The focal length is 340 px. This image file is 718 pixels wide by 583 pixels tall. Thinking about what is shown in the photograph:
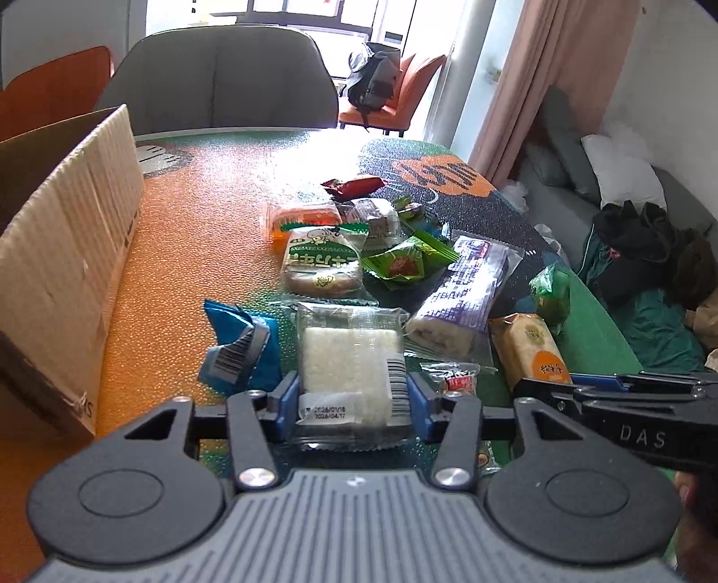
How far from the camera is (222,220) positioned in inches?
9.93

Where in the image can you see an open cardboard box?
(67,269)

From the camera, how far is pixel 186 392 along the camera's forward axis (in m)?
0.151

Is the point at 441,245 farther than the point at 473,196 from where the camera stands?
No

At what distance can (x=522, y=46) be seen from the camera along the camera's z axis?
115.8 centimetres

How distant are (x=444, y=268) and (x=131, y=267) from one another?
0.224 m

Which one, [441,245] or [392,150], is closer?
[441,245]

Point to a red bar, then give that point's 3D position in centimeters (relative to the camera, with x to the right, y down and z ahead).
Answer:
(355, 186), at (-0.1, -10.6, 30.0)

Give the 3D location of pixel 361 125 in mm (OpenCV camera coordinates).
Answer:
(29, -933, 1610)

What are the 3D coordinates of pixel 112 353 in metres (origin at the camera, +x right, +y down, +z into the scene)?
(-0.139, 0.030, 0.152)

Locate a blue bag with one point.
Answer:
[238, 345]

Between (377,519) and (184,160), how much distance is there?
0.389 meters

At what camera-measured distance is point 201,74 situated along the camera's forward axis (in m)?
0.483

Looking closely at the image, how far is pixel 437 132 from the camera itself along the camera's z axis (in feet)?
5.520

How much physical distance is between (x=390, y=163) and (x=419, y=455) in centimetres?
34.9

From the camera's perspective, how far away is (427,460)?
15.2 cm

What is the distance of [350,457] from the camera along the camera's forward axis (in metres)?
0.147

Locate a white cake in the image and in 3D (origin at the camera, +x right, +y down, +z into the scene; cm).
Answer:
(350,359), at (-0.3, 2.7, 15.5)

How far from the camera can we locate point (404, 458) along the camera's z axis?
151mm

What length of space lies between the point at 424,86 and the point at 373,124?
0.369 metres

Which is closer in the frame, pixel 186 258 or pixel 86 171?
pixel 86 171

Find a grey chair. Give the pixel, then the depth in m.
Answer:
(220, 81), 0.505 m
